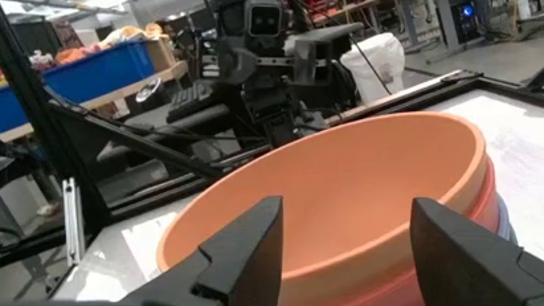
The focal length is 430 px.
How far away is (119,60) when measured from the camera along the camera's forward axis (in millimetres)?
1980

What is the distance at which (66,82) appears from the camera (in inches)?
77.74

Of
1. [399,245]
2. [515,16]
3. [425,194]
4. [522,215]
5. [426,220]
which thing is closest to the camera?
[426,220]

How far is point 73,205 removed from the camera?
68.0 cm

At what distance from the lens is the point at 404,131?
0.246m

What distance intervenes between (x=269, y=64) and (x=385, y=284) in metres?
0.482

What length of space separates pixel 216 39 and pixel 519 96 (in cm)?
43.4

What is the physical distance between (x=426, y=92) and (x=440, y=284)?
68.4cm

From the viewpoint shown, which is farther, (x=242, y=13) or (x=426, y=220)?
(x=242, y=13)

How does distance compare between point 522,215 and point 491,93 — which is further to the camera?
point 491,93

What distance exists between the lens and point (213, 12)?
2.159 feet

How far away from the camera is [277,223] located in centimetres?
9.4

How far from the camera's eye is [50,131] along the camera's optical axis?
0.689 metres

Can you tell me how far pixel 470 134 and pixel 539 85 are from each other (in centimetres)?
47.7

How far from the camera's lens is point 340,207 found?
10.60 inches

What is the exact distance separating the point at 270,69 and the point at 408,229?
1.610 ft

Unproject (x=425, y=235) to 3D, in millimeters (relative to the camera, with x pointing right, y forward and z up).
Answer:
(33, 91, -18)

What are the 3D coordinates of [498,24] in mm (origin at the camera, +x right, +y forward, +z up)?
(2075, 3750, 1177)

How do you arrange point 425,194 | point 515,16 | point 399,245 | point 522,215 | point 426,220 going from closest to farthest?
point 426,220, point 399,245, point 425,194, point 522,215, point 515,16

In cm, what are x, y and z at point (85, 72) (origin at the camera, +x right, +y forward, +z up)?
(-83.0, 197.5, 36.3)

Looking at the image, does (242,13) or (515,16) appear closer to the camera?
(242,13)

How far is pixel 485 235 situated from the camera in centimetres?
7.9
